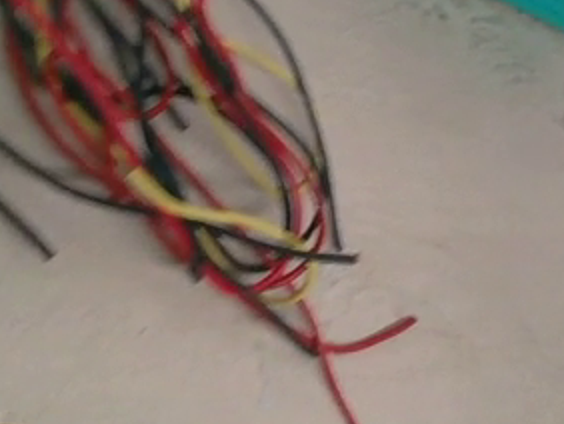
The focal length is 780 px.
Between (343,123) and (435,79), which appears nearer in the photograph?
(343,123)

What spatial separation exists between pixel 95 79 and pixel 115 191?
0.04 metres

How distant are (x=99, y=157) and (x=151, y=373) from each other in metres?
0.08

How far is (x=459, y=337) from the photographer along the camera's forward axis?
0.39m

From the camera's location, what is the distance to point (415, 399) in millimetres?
359

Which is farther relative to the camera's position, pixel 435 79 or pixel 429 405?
pixel 435 79

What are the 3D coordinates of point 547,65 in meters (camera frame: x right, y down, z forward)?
(0.180, -0.100, 0.518)

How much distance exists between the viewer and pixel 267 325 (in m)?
0.31

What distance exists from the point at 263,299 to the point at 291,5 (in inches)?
5.55

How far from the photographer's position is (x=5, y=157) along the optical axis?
25.4cm

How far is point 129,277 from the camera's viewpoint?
275mm

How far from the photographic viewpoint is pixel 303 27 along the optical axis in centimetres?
36.3

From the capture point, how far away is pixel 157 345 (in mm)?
277

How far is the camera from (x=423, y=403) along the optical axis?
363mm

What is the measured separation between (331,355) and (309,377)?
1.5 cm

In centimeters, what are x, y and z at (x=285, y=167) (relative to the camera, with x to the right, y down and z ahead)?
(0.1, -1.8, 30.9)

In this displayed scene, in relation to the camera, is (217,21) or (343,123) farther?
(343,123)

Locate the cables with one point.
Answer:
(151, 95)
